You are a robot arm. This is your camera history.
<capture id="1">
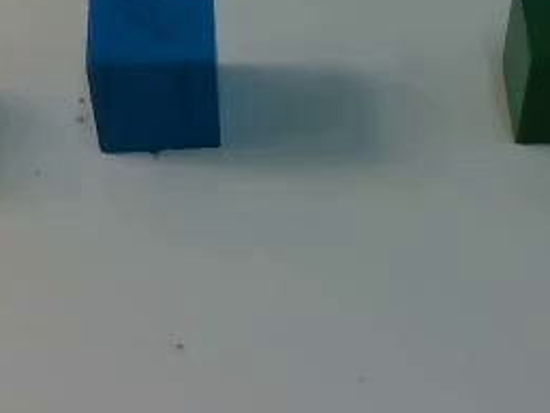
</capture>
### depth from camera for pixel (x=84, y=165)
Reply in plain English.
Looks like 52.6 cm.

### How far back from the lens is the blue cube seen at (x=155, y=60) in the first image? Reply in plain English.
49.0 cm, roughly.

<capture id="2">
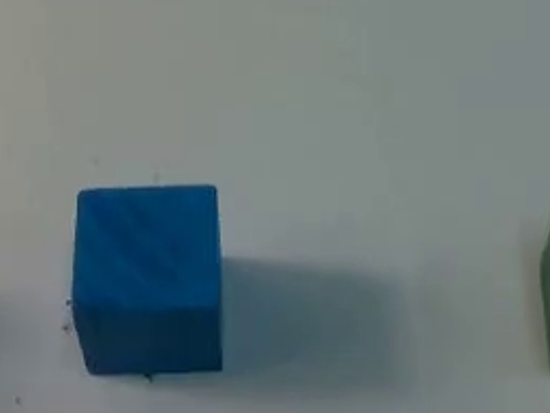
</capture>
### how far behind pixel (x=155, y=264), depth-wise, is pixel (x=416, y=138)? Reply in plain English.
About 9.6 cm further away.

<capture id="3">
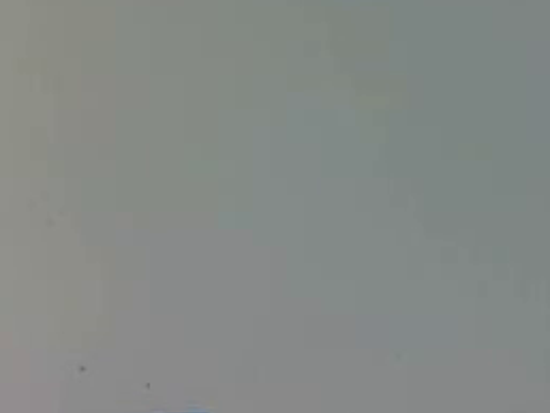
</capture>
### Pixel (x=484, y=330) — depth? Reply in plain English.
50.6 cm.

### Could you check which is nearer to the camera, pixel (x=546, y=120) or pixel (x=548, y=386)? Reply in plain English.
It's pixel (x=548, y=386).

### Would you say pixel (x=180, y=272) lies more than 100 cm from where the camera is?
nope

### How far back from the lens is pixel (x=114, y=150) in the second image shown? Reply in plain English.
It's 53.5 cm away.

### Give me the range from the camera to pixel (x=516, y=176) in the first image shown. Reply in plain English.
I'd say 51.9 cm.

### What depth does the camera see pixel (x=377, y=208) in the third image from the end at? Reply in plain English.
Depth: 50.9 cm.

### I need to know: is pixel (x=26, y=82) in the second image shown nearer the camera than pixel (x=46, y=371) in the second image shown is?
nope

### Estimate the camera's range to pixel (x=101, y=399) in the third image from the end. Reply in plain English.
That's 45.5 cm.

